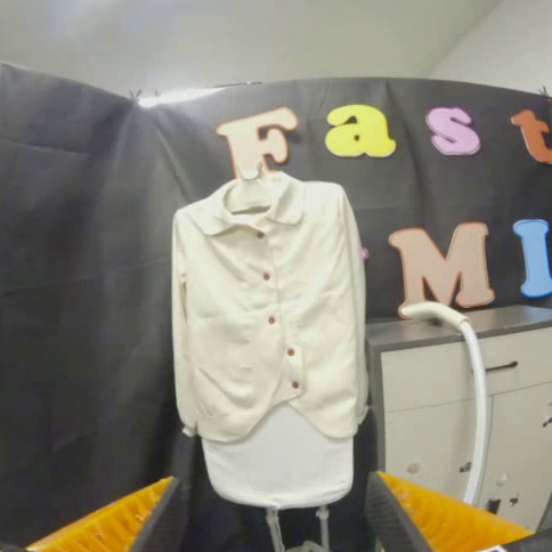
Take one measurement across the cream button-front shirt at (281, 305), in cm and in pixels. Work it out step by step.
True size ~ 40.8 cm
Opposite edges: (174, 309), (364, 303)
Apparent size = sqrt((364 - 174)**2 + (309 - 303)**2) = 190 px
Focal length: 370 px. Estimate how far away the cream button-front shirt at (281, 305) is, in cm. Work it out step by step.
Distance = focal length * true size / apparent size = 370 * 40.8 / 190 = 79.5 cm
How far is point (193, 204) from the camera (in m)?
0.80
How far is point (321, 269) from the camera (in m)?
0.74
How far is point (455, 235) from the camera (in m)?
1.04
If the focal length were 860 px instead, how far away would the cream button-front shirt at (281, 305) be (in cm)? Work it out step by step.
Distance = focal length * true size / apparent size = 860 * 40.8 / 190 = 184.7 cm
